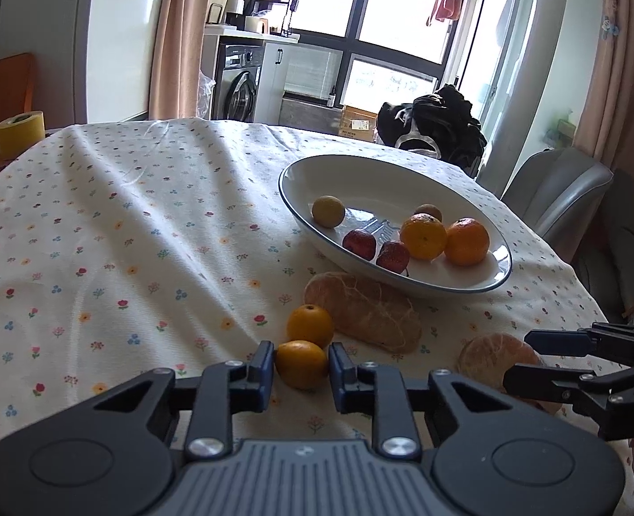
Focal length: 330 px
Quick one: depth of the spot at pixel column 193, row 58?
1.051 m.
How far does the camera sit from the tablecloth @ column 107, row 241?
0.208 m.
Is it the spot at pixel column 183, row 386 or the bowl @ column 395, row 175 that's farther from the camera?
The bowl @ column 395, row 175.
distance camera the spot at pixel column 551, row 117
1.028 m.
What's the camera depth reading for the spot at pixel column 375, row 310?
0.195 m.
